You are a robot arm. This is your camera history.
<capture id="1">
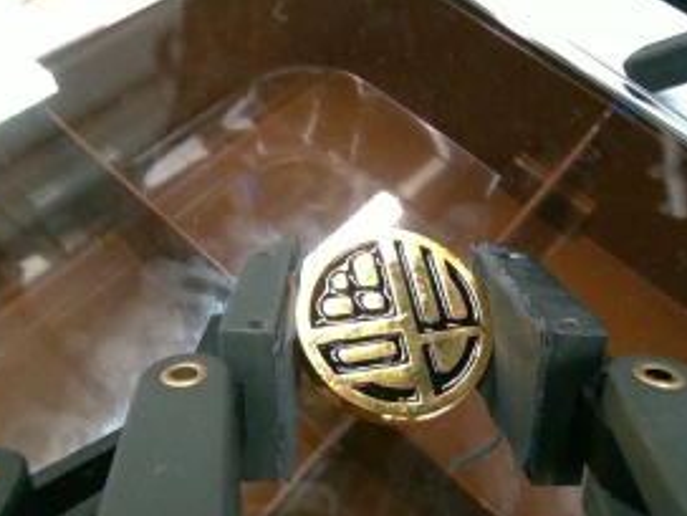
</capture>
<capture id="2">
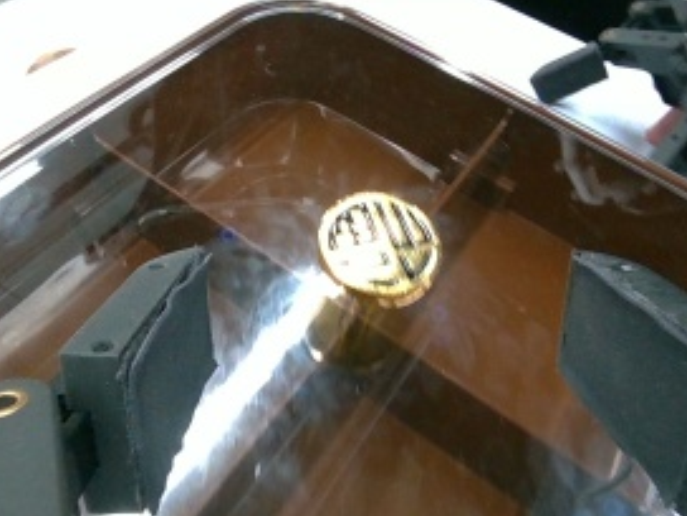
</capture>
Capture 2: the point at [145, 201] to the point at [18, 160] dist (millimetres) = 48
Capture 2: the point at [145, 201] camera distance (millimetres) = 222
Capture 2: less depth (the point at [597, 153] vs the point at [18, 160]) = point at [18, 160]
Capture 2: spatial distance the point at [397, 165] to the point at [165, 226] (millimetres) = 120
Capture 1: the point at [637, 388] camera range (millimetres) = 64
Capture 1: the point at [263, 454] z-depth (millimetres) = 75
